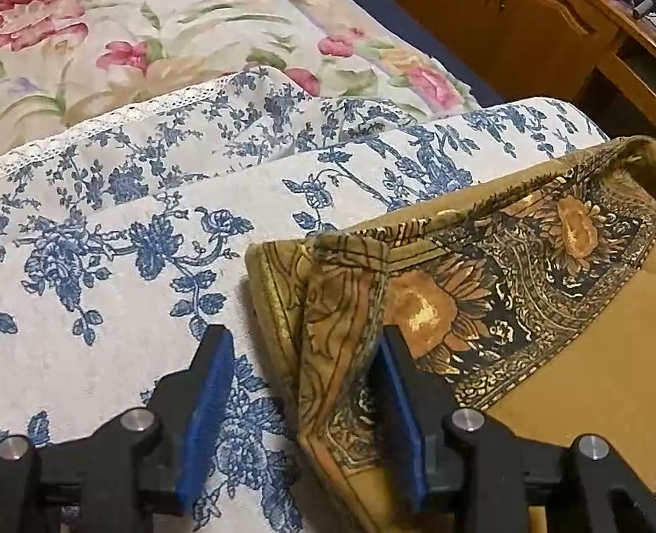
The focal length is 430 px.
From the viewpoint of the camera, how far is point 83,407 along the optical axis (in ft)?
0.365

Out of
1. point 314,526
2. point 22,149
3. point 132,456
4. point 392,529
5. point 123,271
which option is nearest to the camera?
point 132,456

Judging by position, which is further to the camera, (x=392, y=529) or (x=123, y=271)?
(x=123, y=271)

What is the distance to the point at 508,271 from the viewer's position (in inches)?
6.06

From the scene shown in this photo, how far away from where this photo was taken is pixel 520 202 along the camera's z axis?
175 mm

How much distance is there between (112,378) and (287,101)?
501mm

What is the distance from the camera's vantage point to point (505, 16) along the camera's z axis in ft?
3.654

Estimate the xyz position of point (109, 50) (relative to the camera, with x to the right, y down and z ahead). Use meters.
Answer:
(-0.360, -0.352, 0.584)

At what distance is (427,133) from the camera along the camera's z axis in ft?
0.705

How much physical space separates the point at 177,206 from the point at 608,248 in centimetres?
19.2

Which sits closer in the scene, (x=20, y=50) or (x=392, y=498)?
(x=392, y=498)

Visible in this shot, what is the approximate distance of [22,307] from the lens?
0.119 m

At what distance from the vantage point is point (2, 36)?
0.552 m

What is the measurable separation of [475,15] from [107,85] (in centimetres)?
119.8

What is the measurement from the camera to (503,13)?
1.114m

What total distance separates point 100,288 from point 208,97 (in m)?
0.491

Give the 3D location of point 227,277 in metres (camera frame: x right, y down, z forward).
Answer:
(-0.034, 0.004, 0.147)

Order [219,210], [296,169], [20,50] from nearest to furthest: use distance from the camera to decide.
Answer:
[219,210]
[296,169]
[20,50]

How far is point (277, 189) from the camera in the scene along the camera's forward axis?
172 millimetres

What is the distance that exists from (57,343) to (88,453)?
0.069 meters

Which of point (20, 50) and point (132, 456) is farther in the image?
point (20, 50)

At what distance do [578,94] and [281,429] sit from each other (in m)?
1.302

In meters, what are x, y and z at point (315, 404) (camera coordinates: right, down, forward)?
(-0.003, 0.035, 0.106)
